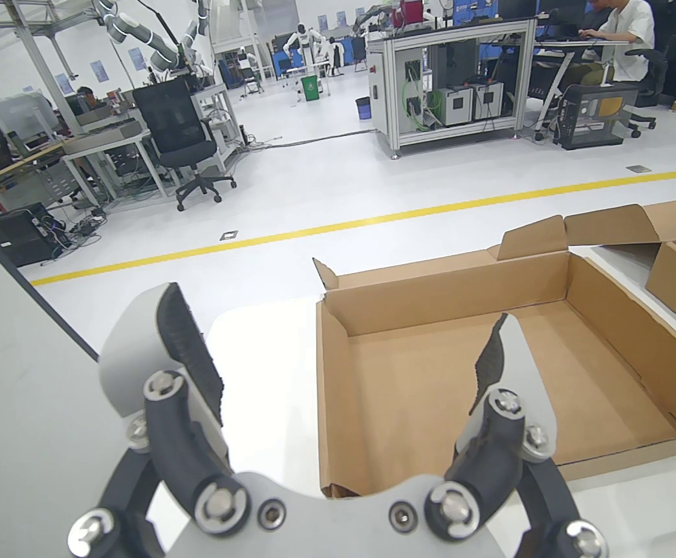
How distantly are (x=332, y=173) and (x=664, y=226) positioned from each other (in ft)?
9.334

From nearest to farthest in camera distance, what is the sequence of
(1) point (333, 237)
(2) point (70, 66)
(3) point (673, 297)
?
(3) point (673, 297) → (1) point (333, 237) → (2) point (70, 66)

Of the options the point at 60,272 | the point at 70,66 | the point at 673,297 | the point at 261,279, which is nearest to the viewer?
the point at 673,297

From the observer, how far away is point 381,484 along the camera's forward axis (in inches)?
10.06

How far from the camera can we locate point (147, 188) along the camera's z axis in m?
3.661

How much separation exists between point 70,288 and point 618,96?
4.435m

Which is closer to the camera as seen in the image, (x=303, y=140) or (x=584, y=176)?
(x=584, y=176)

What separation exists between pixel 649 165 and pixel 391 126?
2.024 meters

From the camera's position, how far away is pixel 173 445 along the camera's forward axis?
0.068 metres

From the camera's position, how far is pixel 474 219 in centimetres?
196.6

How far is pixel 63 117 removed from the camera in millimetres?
3305

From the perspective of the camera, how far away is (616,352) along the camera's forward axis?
12.34 inches

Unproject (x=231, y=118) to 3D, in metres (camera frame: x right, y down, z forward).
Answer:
(-1.474, -2.207, 4.344)

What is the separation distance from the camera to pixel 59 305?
6.559ft

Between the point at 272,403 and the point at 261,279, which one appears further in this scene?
the point at 261,279

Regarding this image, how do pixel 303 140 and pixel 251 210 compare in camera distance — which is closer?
pixel 251 210

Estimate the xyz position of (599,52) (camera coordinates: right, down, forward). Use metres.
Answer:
(2.341, -2.045, 2.668)

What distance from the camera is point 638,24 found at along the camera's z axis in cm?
228.9

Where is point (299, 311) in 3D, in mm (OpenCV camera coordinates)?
(-59, 50, 479)

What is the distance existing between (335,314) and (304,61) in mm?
7059

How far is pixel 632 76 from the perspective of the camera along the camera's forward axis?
252.5 centimetres

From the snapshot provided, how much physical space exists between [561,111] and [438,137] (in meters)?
1.007

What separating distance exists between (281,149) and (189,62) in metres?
1.351
